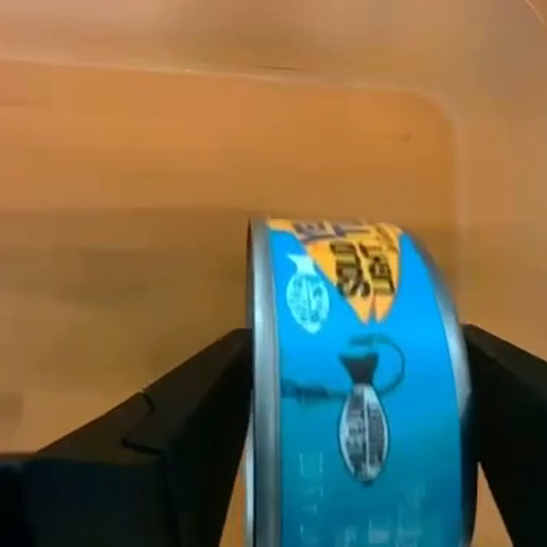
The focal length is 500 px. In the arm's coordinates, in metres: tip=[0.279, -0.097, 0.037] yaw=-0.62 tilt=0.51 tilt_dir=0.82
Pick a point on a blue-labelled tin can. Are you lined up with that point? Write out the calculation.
Blue-labelled tin can: pixel (357, 386)
Where the gripper would land: (364, 352)
Offset right in the picture ≈ -0.005 m
Offset up in the picture ≈ -0.005 m
Picture right, in the arm's axes = (cos(yaw), sin(yaw)) = (cos(-0.62), sin(-0.62)) = (0.814, -0.581)
Picture up, in the arm's axes = (-sin(yaw), cos(yaw)) = (0.581, 0.814)
Move = offset right × picture right + offset up × picture up = -0.005 × (0.814, -0.581) + (-0.005) × (0.581, 0.814) = (-0.007, -0.001) m
Target = tip + move = (0.279, -0.097) + (-0.007, -0.001) = (0.272, -0.098) m
Distance to move = √((-0.007)² + (-0.001)²) = 0.007 m
Lined up (within 0.02 m)? 0.007 < 0.02, so yes
